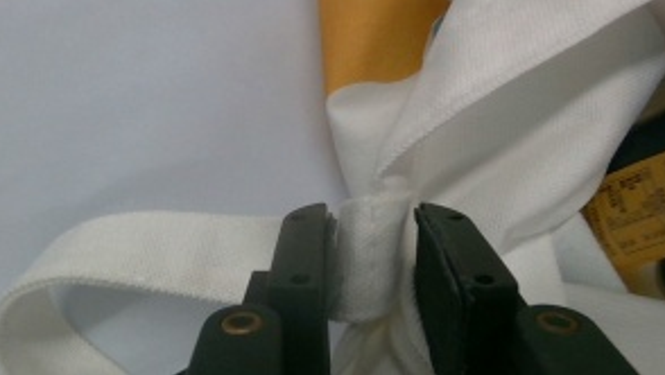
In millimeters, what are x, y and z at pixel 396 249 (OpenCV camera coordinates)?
(13, 13, 102)

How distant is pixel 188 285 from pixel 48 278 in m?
0.03

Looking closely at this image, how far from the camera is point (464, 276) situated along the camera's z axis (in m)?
0.08

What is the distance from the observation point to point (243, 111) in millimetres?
181

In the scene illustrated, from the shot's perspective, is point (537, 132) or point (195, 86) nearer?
point (537, 132)

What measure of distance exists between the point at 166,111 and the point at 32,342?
0.285 feet

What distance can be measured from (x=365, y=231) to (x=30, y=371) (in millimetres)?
90

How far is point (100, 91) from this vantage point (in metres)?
0.17

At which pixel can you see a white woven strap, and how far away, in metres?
(367, 254), 0.099 metres

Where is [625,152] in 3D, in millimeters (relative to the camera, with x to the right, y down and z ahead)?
(76, -9, 128)

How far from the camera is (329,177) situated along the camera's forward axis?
179 mm

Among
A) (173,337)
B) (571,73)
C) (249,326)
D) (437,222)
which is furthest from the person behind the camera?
(173,337)

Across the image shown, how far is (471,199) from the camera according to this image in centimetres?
12.7

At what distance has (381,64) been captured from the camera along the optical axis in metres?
0.17

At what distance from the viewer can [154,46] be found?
7.23 inches

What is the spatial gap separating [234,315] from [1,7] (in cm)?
17.0

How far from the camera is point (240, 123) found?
18.0 cm

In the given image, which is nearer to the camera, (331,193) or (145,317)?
(145,317)
